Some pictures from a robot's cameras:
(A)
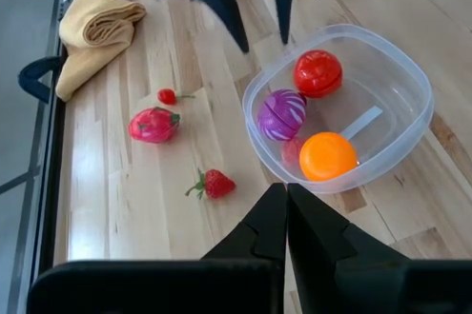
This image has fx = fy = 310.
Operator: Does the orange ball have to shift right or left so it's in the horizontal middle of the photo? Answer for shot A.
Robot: left
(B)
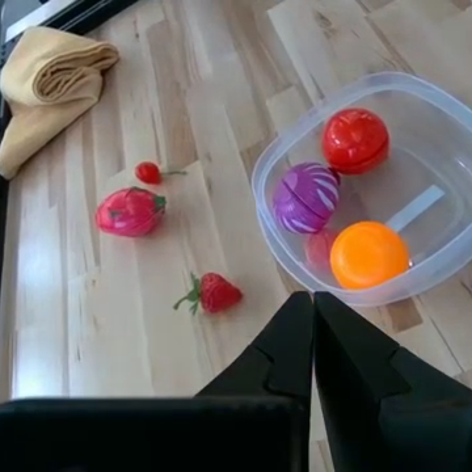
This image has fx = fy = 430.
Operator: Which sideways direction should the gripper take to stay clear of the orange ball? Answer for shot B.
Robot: left
